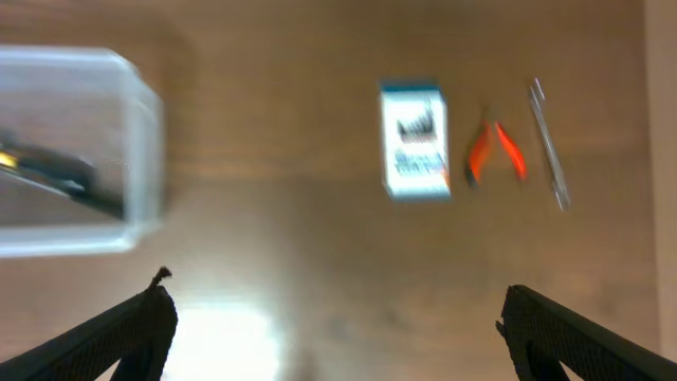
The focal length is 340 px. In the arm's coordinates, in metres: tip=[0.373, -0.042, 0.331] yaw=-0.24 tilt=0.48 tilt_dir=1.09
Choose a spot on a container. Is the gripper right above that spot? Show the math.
Container: pixel (80, 106)
Spot straight below the gripper: (302, 227)
Error right in the image ≈ -0.263 m
Error up in the image ≈ 0.142 m
Image right, in the arm's axes = (cos(yaw), sin(yaw)) = (cos(-0.24), sin(-0.24)) = (0.971, -0.238)
Image up, in the arm's axes = (-sin(yaw), cos(yaw)) = (0.238, 0.971)
Move = error right × image right + error up × image up = -0.263 × (0.971, -0.238) + 0.142 × (0.238, 0.971) = (-0.222, 0.200) m
Target = tip + move = (0.373, -0.042) + (-0.222, 0.200) = (0.151, 0.158) m
Length of the move = √((-0.222)² + 0.200²) = 0.299 m
Lined up (within 0.02 m)? 0.299 ≥ 0.02, so no
